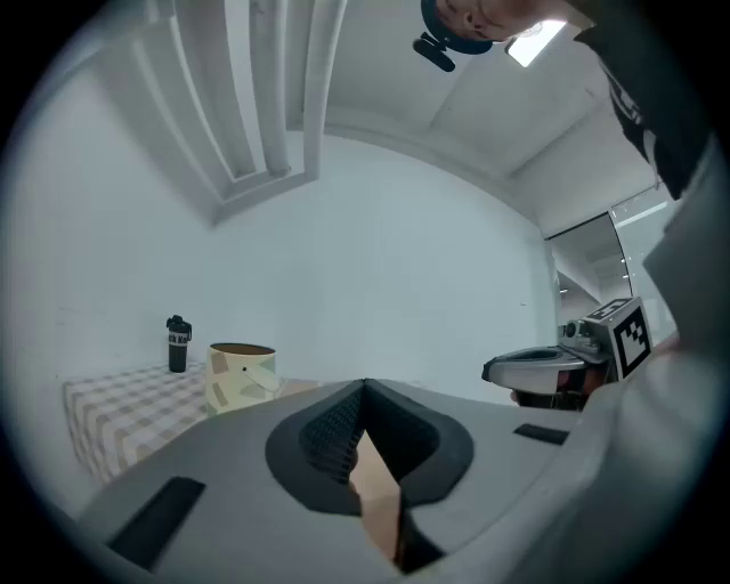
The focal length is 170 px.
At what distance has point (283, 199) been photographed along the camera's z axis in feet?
2.859

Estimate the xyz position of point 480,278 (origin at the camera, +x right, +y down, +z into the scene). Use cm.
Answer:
(84.4, -9.3, 112.8)

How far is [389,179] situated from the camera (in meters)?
1.090

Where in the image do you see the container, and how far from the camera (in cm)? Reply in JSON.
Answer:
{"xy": [242, 374], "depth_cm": 29.9}

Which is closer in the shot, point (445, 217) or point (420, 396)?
point (420, 396)

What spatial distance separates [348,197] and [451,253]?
768 millimetres

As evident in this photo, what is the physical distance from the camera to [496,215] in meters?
1.371

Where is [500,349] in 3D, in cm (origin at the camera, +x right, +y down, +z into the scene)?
(101.0, 44.0, 106.8)

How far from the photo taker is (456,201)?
4.040 ft

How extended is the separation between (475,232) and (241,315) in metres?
1.669

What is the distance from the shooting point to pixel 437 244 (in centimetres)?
107.5

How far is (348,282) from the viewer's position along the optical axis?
2.876 feet

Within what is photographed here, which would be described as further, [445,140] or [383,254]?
[445,140]

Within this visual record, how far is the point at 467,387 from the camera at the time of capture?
3.077ft

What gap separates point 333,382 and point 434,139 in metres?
2.502

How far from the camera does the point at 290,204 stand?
34.49 inches

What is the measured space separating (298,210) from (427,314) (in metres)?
0.946

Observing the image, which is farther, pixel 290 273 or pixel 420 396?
pixel 290 273
